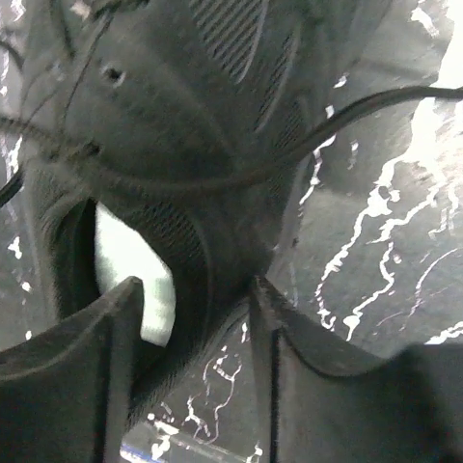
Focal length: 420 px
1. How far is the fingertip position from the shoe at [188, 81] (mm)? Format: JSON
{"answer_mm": 81}
